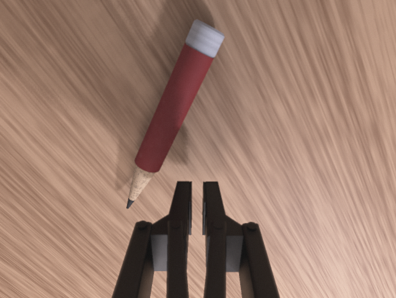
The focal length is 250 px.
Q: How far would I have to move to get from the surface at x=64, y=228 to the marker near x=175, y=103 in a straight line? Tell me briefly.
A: About 135 millimeters, straight-line.
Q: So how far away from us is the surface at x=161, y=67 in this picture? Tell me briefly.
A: Maybe 143 millimeters.
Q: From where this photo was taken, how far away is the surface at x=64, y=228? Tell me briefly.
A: Estimated at 191 millimeters.
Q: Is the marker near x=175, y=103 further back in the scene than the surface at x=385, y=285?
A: no
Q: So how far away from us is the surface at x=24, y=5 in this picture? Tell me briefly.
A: About 129 millimeters from the camera.
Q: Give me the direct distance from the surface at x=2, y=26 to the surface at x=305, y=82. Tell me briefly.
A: ~167 millimeters
